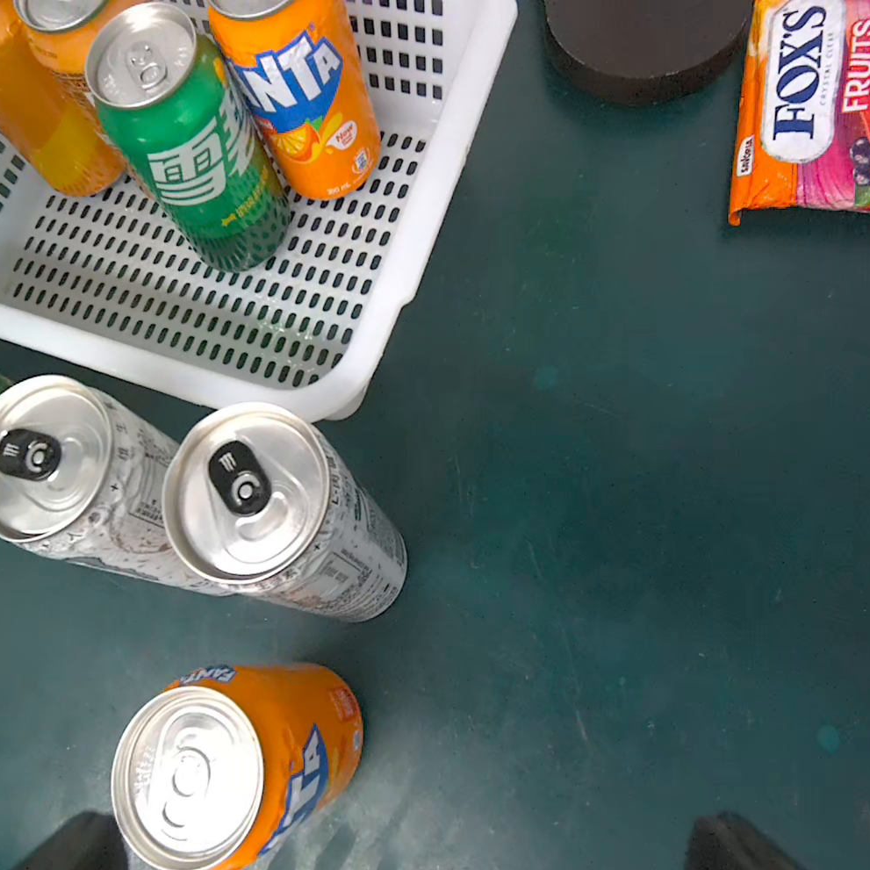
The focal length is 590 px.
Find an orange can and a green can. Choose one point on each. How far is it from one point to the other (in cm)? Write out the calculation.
Orange can: pixel (244, 744), depth ≈ 19.5 cm
Green can: pixel (168, 100), depth ≈ 26.4 cm
Offset across the image ≈ 24.9 cm
Depth offset = 26.4 - 19.5 = 6.9 cm
Straight-line distance = sqrt(offset across the image^2 + depth offset^2) = sqrt(24.9^2 + 6.9^2) = 25.8 cm
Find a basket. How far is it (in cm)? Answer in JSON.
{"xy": [80, 279], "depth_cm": 39.5}
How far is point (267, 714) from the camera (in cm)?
20.4
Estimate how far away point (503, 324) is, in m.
0.347
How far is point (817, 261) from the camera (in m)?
0.327
